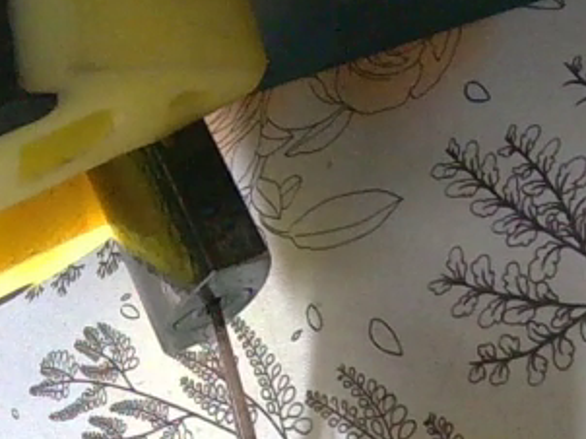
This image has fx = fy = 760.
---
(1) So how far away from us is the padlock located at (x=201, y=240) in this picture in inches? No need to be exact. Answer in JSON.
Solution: {"value_in": 3}
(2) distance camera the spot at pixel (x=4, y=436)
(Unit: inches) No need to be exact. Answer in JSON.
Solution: {"value_in": 6}
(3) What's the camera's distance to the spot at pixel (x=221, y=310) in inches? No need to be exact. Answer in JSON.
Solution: {"value_in": 4}
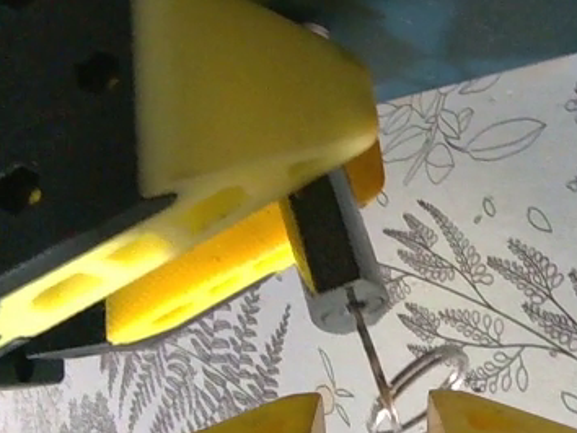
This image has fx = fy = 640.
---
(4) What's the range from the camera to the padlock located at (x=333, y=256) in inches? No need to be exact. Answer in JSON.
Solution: {"value_in": 4}
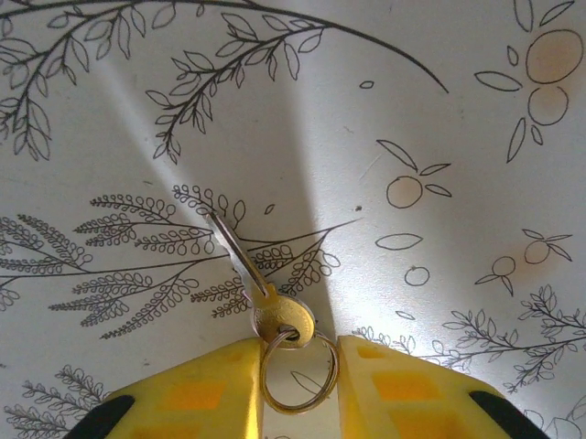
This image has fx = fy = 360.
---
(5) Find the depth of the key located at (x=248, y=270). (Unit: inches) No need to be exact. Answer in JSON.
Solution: {"value_in": 3}
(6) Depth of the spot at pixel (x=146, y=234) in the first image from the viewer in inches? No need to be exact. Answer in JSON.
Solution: {"value_in": 4}
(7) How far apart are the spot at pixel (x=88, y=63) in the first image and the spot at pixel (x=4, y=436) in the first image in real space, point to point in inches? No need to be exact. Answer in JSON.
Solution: {"value_in": 5}
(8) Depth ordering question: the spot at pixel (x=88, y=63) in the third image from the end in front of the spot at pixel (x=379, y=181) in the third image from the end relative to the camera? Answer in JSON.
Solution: {"value": true}
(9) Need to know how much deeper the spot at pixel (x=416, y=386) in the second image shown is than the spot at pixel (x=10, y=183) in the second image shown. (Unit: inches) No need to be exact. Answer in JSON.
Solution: {"value_in": 3}
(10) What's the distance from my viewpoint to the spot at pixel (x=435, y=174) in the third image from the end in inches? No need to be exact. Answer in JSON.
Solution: {"value_in": 4}
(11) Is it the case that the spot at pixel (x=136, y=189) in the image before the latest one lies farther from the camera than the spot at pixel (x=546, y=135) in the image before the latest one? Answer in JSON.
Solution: {"value": false}
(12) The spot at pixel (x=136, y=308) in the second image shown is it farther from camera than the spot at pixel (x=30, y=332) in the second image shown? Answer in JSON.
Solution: {"value": true}
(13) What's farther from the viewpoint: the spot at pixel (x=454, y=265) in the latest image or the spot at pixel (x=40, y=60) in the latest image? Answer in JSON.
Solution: {"value": "spot at pixel (x=454, y=265) in the latest image"}
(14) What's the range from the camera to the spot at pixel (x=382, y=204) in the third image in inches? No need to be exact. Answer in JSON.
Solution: {"value_in": 3}
